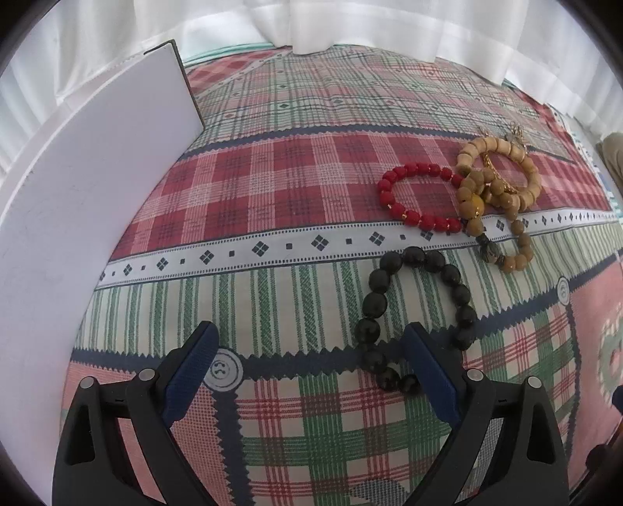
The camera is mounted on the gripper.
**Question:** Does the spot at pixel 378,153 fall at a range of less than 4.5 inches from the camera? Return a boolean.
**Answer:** False

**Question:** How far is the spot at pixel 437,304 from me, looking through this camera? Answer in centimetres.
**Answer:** Approximately 11.4 centimetres.

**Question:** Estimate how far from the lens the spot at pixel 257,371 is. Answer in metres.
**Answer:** Approximately 0.105 metres.

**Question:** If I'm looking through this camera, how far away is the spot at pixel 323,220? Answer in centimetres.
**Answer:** Approximately 13.7 centimetres.

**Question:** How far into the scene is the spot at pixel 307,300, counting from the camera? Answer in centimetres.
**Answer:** Approximately 11.9 centimetres.

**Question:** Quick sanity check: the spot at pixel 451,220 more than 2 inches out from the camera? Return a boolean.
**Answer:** True

